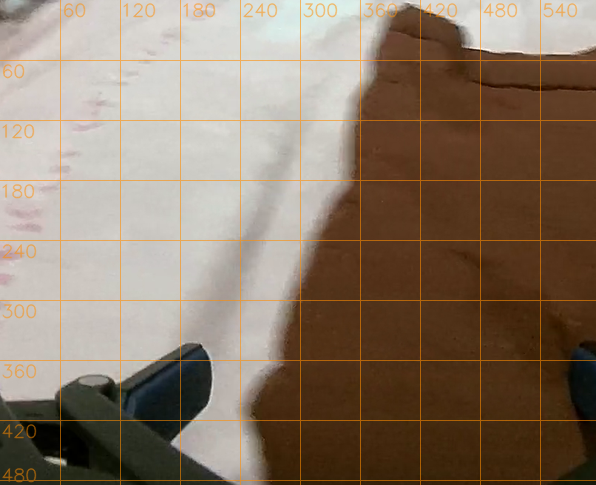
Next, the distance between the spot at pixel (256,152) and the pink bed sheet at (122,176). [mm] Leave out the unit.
84

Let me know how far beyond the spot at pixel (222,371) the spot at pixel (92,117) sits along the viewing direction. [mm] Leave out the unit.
164

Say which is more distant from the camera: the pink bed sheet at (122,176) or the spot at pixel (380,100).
pink bed sheet at (122,176)

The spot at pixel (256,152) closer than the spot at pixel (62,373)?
No

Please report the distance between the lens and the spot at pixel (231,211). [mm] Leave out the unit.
279

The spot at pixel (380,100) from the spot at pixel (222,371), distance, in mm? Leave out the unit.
125

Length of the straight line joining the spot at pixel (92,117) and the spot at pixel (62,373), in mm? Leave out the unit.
214

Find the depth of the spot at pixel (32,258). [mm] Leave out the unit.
288

